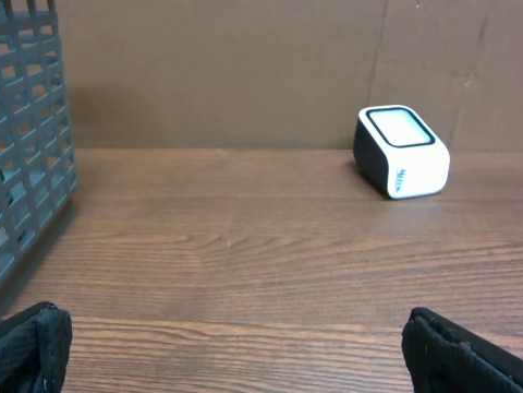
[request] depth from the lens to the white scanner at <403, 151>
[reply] 44.7 cm
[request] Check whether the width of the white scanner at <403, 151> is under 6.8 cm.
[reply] no
